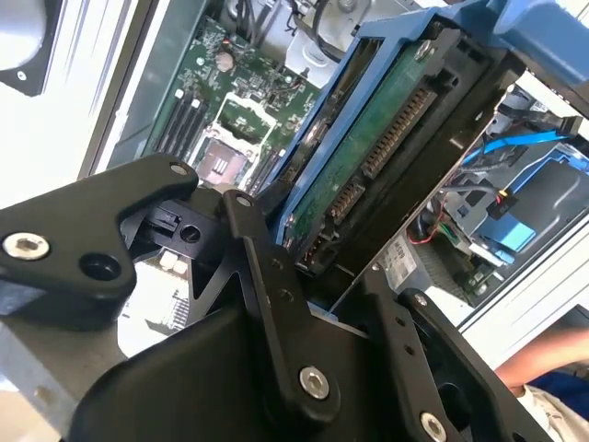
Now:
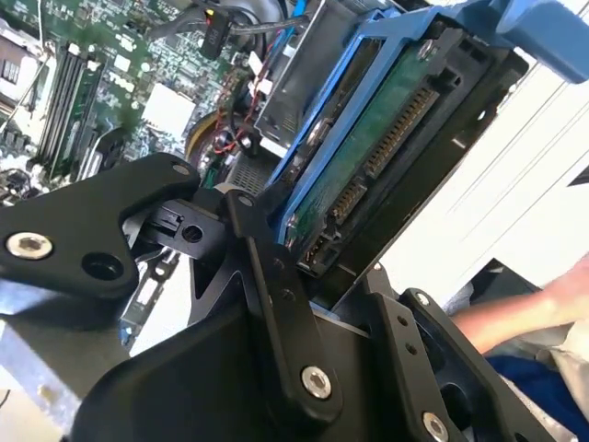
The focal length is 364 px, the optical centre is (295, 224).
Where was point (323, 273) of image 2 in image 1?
moved
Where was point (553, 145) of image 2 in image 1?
out of view
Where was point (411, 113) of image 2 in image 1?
moved
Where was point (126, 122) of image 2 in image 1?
hidden
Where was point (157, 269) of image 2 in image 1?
hidden
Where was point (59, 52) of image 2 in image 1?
[263, 152]
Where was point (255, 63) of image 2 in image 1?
hidden
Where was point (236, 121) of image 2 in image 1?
hidden
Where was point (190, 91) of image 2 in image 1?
hidden
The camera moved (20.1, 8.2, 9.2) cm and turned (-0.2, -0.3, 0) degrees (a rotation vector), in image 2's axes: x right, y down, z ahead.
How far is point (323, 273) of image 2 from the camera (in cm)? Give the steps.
Same point in image 1: it moved, so can't triangulate
Depth by eye ≈ 10.8 cm
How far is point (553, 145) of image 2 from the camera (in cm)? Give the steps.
Same point in image 1: out of view, so can't triangulate
Depth by eye ≈ 42.7 cm
